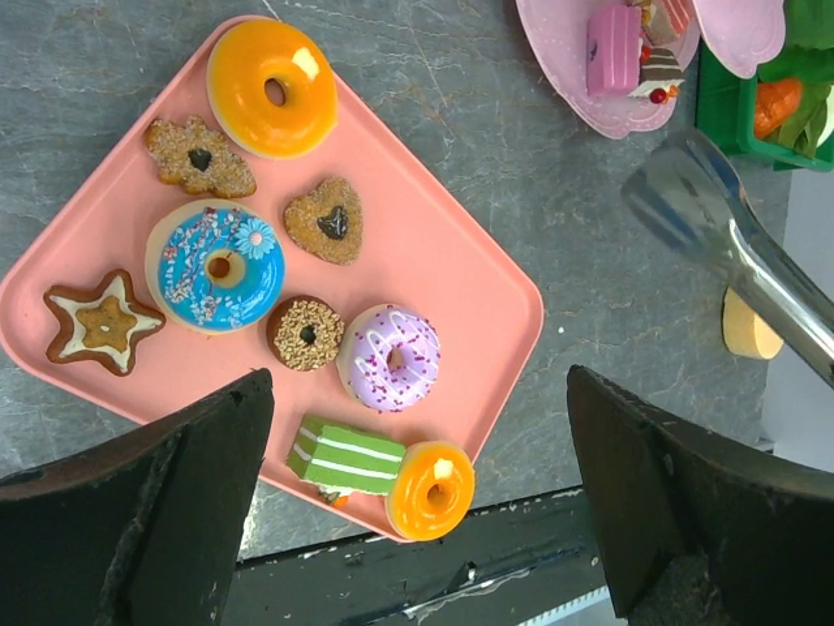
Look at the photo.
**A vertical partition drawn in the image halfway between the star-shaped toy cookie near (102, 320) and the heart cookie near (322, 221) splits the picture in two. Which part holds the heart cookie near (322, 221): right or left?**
right

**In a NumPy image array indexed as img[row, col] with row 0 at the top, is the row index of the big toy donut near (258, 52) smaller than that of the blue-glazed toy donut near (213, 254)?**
yes

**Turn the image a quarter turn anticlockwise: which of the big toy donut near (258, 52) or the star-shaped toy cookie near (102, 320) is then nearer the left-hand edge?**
the big toy donut

